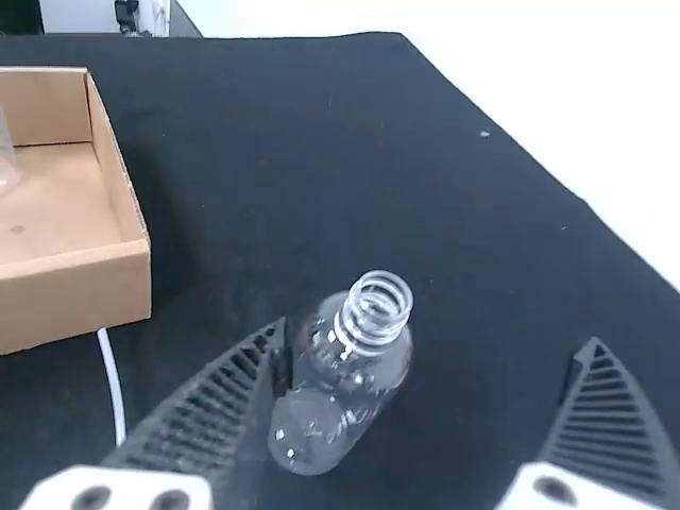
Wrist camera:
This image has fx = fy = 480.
The cardboard box at (x=64, y=281) appears at a camera distance of 0.189 meters.
The point at (x=250, y=194) sits 0.300 meters from the camera.
Relative to the camera, the thin white tube at (x=112, y=384) is deeper than the upright uncapped bottle at (x=345, y=388) by 0.053 meters.
Measured from the camera, the point at (x=516, y=214) is 0.354 meters away.
From the lens, the point at (x=268, y=106) is about 0.361 meters away.
